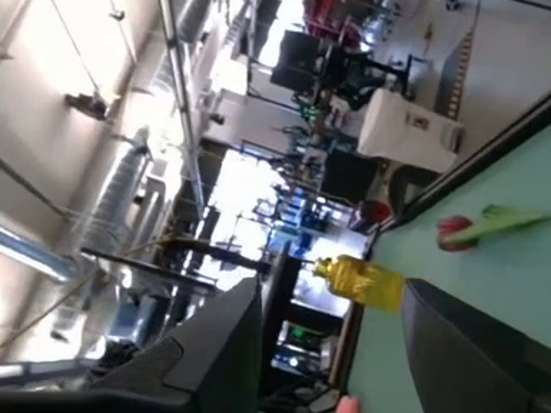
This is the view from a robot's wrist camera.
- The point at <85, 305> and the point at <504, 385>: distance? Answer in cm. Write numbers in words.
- five hundred seventy-one centimetres
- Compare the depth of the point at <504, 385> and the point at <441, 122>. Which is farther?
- the point at <441, 122>
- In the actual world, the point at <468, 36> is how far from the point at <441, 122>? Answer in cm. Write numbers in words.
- ninety-four centimetres
